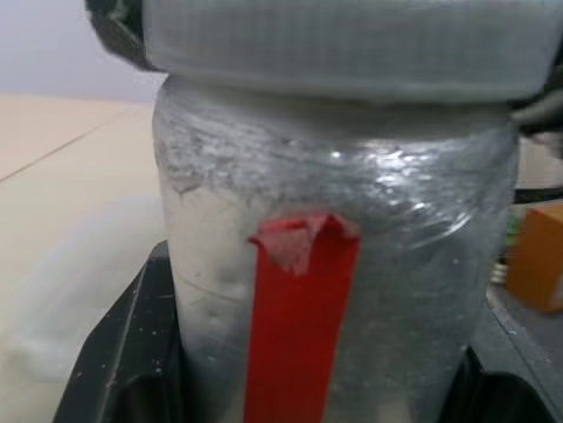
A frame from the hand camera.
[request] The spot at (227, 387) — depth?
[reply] About 2.3 inches.
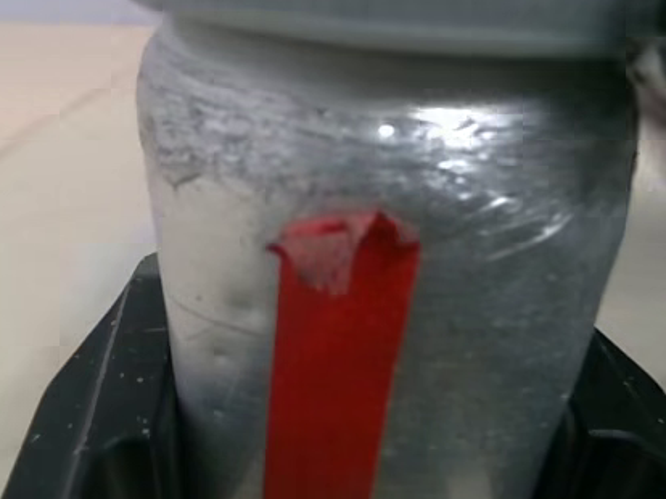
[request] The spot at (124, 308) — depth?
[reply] About 2.8 inches.
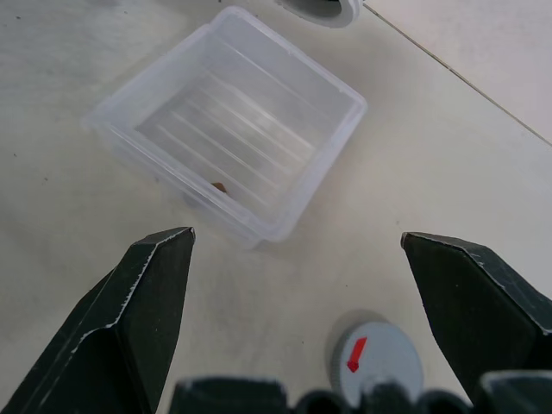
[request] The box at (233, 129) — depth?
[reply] About 7.8 inches.
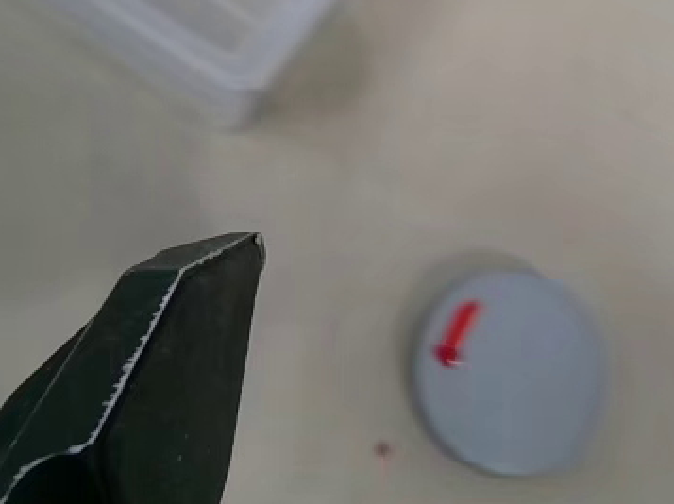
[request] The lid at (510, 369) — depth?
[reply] About 6.7 inches.
